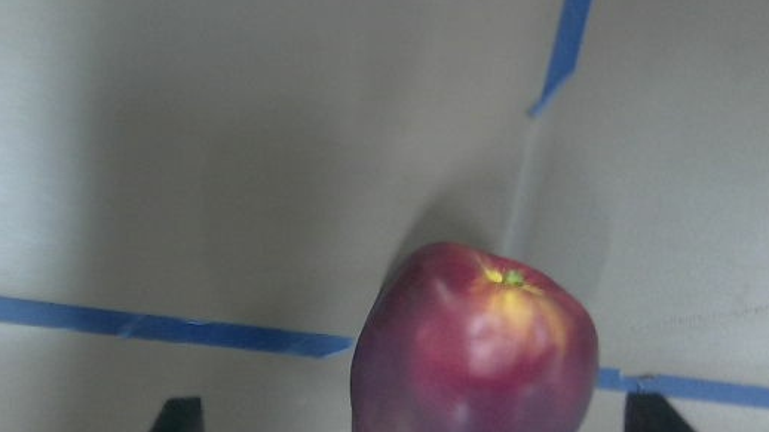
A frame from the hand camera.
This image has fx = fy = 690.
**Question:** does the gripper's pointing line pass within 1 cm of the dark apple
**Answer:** No.

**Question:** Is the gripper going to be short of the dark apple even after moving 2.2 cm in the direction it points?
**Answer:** Yes.

